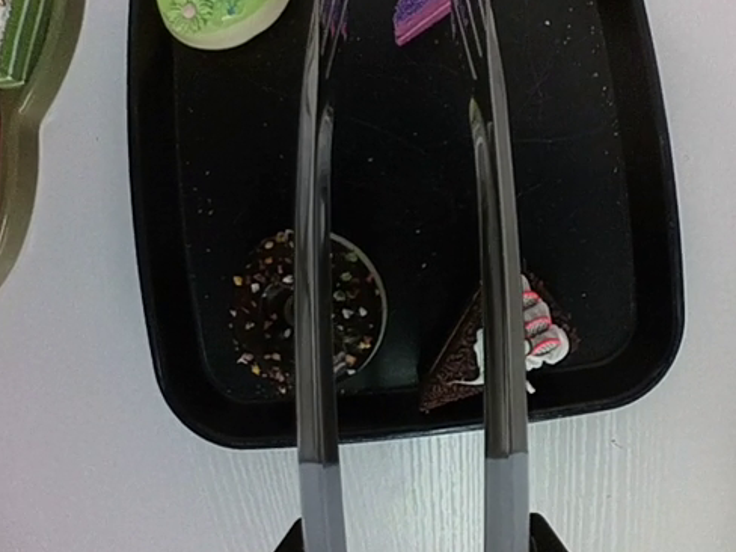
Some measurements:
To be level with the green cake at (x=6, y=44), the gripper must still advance one hundred sixty-three millimetres.
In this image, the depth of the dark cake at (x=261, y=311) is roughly two hundred three millimetres.
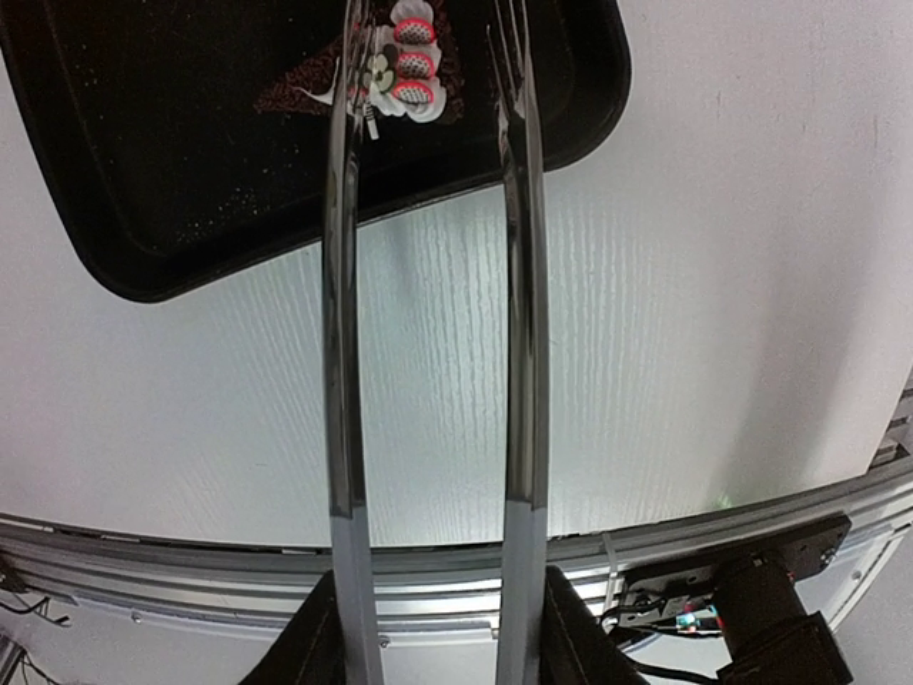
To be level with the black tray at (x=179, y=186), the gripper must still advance one hundred thirty-nine millimetres.
